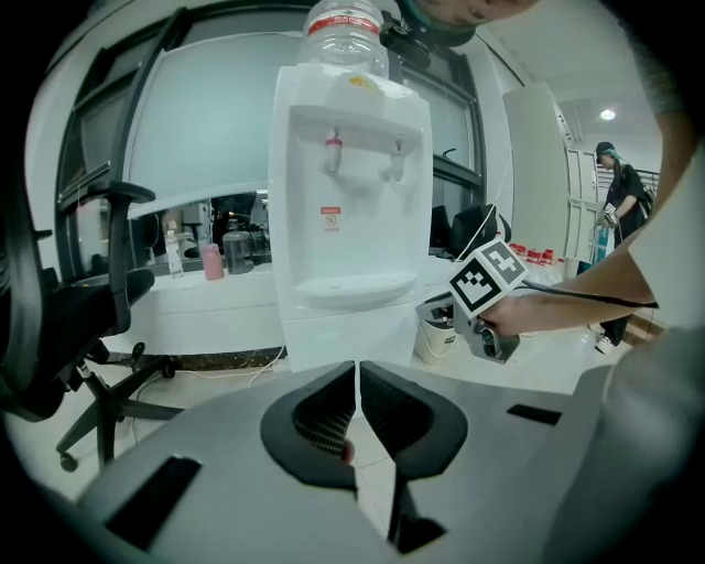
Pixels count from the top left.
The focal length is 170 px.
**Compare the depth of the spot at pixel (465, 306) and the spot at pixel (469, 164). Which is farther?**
spot at pixel (469, 164)

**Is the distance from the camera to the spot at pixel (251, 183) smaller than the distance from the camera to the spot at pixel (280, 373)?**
no

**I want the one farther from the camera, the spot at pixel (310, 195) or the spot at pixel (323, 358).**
spot at pixel (323, 358)

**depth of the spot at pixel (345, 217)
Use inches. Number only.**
11.0

